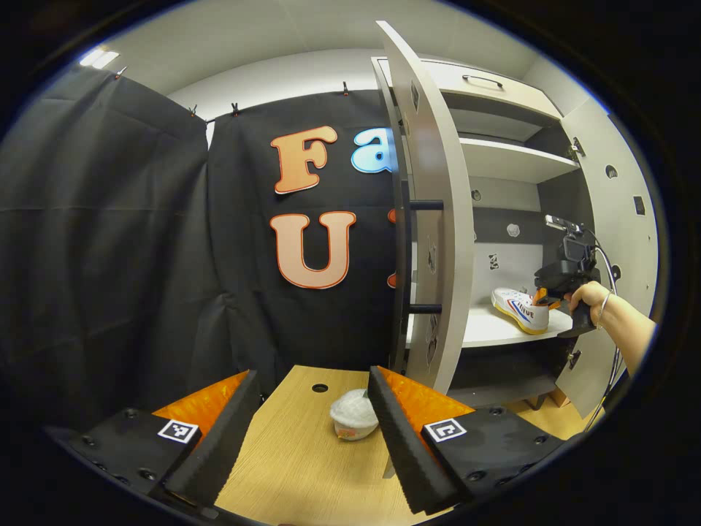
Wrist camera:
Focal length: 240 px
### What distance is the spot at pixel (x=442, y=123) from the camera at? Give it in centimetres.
Approximately 13.5 centimetres.

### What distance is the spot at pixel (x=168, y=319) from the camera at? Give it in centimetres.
Approximately 52.6 centimetres.

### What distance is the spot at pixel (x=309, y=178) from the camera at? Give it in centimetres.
Approximately 76.0 centimetres.

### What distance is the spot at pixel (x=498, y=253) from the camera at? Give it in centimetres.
Approximately 57.5 centimetres.

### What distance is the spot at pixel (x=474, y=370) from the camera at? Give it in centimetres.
Approximately 53.8 centimetres.

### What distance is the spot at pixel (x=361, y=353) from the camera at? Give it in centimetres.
Approximately 78.8 centimetres.

